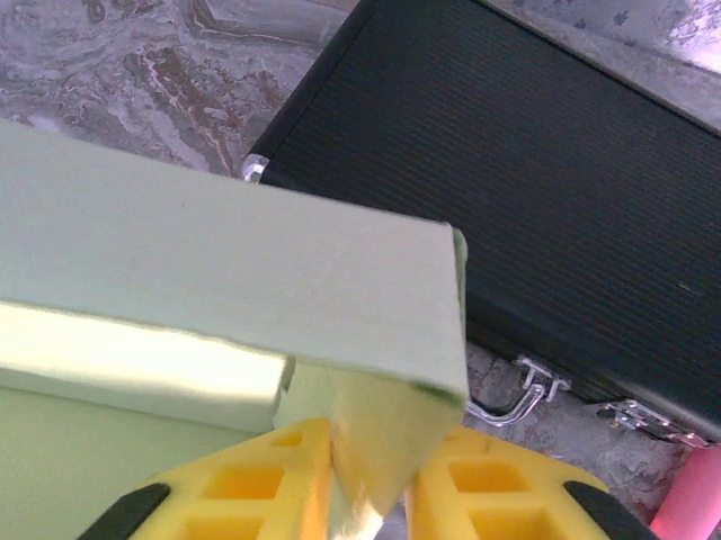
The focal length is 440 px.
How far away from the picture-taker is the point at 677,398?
221mm

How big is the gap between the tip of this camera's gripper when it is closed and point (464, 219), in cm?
15.6

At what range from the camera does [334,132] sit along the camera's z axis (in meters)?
0.228

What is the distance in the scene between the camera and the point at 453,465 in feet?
0.230

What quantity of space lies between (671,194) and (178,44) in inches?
13.30

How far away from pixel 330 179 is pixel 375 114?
0.050 meters

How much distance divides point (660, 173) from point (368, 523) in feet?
0.922

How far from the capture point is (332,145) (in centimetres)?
22.5

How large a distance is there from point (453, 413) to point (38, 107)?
0.318 m

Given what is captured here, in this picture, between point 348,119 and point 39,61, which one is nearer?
point 348,119

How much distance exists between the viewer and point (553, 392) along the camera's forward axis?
0.242 m

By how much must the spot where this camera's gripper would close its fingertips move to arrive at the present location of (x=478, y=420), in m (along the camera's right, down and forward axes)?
(0.067, 0.053, 0.165)

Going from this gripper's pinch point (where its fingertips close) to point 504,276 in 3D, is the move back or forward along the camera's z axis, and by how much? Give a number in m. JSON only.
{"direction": "forward", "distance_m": 0.127}

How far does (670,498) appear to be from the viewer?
0.256 meters

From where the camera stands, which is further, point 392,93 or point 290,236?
point 392,93

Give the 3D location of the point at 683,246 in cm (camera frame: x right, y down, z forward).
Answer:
(18.6, -1.4, 25.2)

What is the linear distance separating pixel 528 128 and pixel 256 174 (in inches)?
6.31

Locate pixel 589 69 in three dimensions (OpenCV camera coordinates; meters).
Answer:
(0.150, -0.133, 0.286)

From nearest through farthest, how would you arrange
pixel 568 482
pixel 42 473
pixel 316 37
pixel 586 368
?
pixel 568 482
pixel 42 473
pixel 586 368
pixel 316 37

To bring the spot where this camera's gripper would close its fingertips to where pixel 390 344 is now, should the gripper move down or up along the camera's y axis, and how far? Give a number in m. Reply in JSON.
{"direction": "up", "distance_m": 0.025}

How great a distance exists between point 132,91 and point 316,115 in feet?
0.466

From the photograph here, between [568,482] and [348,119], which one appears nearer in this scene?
[568,482]

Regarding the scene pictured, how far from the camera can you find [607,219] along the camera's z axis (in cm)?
24.7

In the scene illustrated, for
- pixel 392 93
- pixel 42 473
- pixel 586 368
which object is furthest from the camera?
pixel 392 93

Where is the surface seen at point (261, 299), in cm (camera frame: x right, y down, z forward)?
(-1.4, 0.4, 6.2)

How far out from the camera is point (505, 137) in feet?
0.824

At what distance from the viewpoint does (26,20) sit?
285mm
